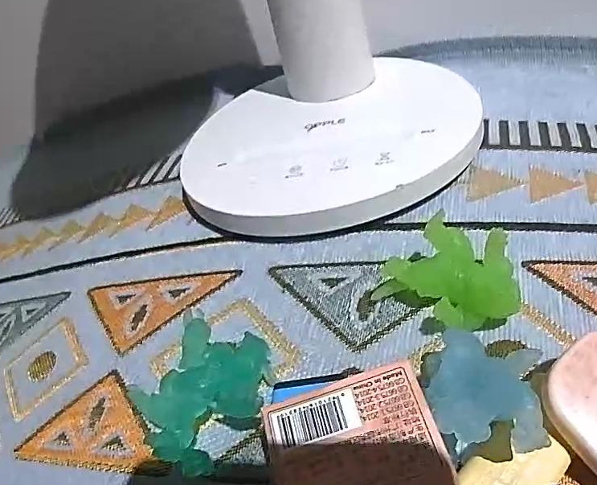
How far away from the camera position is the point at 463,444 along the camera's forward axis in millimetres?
112

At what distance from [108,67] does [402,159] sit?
28.0 centimetres

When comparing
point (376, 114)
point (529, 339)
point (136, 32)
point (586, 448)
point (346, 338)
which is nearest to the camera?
point (586, 448)

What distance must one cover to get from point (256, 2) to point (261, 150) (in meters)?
0.141

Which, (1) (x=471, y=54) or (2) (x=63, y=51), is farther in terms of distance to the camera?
(2) (x=63, y=51)

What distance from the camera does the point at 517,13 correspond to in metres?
0.275

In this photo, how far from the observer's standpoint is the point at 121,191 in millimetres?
297

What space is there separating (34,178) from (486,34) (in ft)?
1.157

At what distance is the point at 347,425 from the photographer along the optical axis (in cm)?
10.9

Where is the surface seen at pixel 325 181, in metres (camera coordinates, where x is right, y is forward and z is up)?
(0.011, 0.210, 0.026)

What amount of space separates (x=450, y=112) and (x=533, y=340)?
0.127 meters

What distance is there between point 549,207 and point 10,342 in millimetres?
269

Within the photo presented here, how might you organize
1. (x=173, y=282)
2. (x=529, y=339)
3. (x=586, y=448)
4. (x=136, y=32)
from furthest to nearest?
(x=136, y=32)
(x=173, y=282)
(x=529, y=339)
(x=586, y=448)

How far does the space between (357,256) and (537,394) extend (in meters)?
0.094

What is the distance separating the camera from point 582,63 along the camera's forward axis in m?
0.269

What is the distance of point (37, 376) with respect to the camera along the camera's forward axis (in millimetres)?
204

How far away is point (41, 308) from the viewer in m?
0.240

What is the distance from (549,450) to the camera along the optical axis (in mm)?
108

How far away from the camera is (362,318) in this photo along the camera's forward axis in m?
0.172

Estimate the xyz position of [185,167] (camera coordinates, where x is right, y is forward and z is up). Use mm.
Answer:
(-60, 255, 41)

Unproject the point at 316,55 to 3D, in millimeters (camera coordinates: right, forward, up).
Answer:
(6, 252, 100)

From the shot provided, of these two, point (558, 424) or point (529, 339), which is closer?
point (558, 424)
